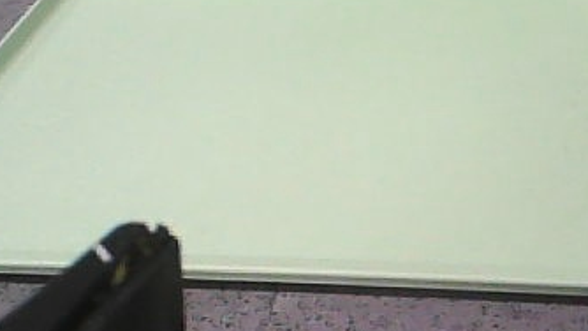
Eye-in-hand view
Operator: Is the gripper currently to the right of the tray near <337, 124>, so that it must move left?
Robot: yes
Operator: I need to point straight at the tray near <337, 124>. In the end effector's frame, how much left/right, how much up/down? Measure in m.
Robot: 0.034 m left / 0.129 m down
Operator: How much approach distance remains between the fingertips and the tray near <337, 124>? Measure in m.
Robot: 0.311 m
